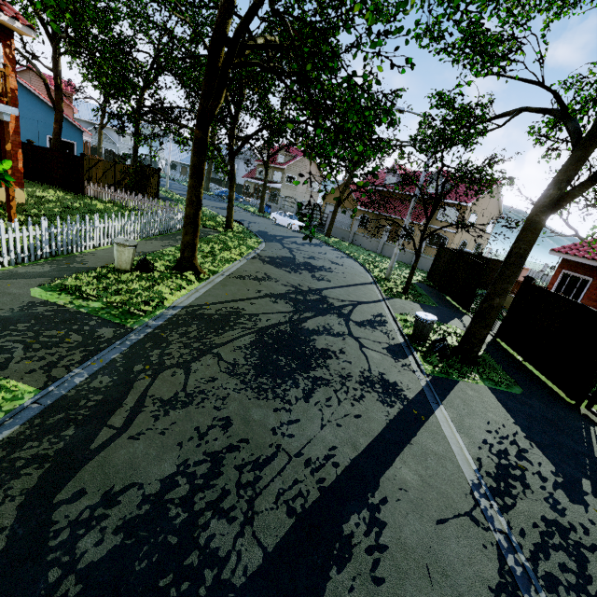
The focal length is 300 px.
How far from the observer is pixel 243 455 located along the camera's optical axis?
4316 millimetres

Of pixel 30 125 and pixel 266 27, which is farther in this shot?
pixel 30 125

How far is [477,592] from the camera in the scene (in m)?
3.38

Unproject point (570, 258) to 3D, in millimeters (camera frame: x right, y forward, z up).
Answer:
(14006, 15375, 2042)

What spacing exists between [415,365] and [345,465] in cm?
465

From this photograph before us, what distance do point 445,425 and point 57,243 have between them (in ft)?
38.1

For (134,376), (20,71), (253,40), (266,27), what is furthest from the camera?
(20,71)

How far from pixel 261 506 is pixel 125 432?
7.13ft

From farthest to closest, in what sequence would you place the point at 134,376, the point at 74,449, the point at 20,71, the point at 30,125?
1. the point at 20,71
2. the point at 30,125
3. the point at 134,376
4. the point at 74,449

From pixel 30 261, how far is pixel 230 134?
13814mm

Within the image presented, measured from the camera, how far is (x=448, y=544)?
12.5 ft

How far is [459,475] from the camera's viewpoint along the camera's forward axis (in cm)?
498

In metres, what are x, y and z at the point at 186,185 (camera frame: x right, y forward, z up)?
(-19.82, 52.62, 19.98)

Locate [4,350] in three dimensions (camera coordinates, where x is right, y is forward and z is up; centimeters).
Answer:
(-499, 506, -88)

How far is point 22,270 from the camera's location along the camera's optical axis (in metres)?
7.82

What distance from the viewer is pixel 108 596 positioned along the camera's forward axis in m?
2.65

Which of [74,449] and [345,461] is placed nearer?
[74,449]

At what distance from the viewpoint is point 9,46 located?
441 inches

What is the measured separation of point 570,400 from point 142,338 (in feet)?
36.9

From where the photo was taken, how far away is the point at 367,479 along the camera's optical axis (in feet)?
14.5

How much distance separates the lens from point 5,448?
3656mm

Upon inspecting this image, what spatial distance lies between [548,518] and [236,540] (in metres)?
4.69

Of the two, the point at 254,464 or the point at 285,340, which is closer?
the point at 254,464
